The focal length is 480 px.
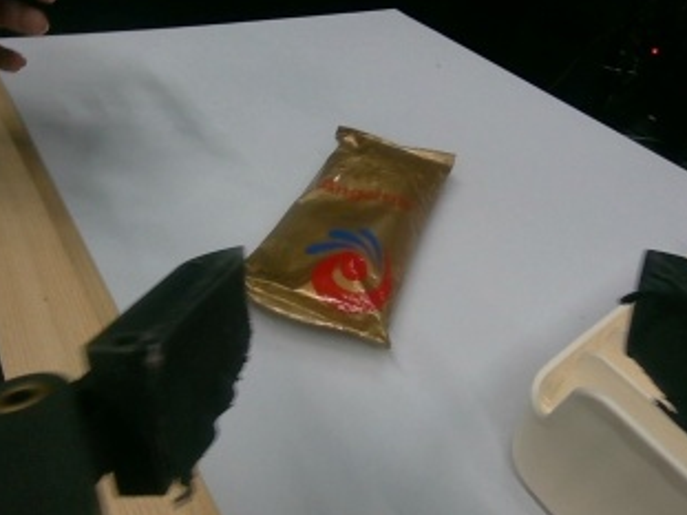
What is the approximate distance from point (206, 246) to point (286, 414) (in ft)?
0.42

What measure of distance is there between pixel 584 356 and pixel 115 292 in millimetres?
246

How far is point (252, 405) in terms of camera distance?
0.23 metres

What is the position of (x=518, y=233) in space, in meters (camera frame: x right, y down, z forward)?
(0.131, -0.018, 0.348)

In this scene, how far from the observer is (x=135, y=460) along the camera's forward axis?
6.7 centimetres

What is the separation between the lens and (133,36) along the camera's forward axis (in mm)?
530

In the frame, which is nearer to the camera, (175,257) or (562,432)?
(562,432)

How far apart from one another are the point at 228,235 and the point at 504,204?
21.1 cm

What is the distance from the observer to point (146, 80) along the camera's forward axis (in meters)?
0.46

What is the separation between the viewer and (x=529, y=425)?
191 millimetres

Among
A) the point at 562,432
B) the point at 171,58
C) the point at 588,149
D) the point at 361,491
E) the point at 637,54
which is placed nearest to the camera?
the point at 562,432

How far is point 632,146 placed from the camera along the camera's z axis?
46.7 cm

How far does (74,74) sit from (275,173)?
23.1 centimetres

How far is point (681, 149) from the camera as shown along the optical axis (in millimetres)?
1771

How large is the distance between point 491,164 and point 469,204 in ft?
0.22

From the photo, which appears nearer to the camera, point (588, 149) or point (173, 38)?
point (588, 149)

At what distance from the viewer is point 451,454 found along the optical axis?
8.76 inches

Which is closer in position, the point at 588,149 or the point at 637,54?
the point at 588,149

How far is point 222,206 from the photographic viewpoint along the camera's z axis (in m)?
0.34

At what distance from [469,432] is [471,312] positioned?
0.256 feet

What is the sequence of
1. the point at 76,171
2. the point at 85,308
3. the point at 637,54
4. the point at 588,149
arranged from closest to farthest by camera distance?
the point at 85,308
the point at 76,171
the point at 588,149
the point at 637,54

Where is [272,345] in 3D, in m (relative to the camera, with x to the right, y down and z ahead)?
(-0.037, 0.047, 0.261)

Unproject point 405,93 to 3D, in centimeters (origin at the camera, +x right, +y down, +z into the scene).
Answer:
(6.6, -17.2, 50.0)
